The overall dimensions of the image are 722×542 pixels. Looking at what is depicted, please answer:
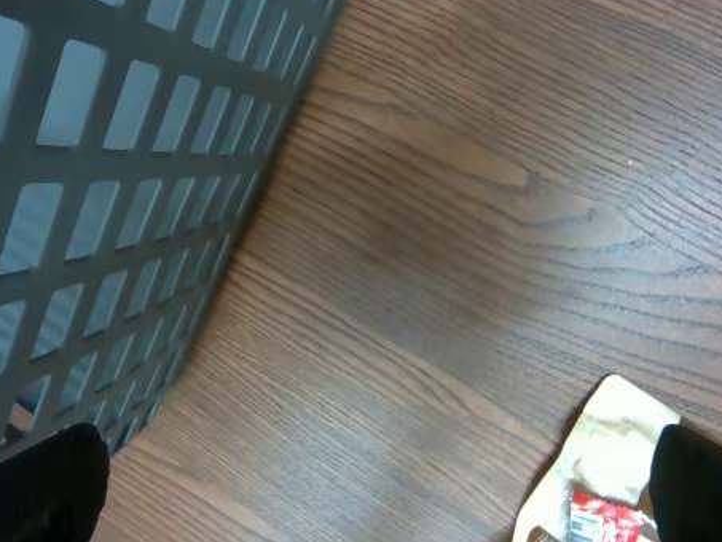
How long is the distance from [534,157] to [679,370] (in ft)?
0.45

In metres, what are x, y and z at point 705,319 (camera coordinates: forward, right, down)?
(0.264, 0.179, 0.025)

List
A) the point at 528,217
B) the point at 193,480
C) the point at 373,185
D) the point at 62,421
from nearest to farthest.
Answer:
1. the point at 62,421
2. the point at 528,217
3. the point at 373,185
4. the point at 193,480

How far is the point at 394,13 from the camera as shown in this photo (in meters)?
0.28

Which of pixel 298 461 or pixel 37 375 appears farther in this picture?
pixel 298 461

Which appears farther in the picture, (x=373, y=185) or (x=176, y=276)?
(x=373, y=185)

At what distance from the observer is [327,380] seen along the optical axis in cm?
32.7

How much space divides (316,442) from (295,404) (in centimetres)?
2.8

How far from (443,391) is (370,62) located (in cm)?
19.4

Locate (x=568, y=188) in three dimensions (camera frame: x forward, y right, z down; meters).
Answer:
(0.272, 0.110, -0.044)

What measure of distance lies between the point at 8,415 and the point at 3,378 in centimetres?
2.0

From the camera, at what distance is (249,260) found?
32.9cm

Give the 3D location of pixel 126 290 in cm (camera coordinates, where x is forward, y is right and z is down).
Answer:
(21.1, -9.5, 0.8)

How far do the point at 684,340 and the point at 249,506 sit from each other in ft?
0.96

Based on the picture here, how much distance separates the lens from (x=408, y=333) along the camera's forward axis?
0.31 m

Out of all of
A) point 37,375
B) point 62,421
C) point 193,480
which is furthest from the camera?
point 193,480

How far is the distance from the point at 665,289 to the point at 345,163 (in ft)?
0.61

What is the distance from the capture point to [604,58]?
0.26 metres

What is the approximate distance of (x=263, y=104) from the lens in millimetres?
249

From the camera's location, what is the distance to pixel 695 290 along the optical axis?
0.26 m

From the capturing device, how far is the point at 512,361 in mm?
294

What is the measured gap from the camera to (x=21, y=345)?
16.1cm
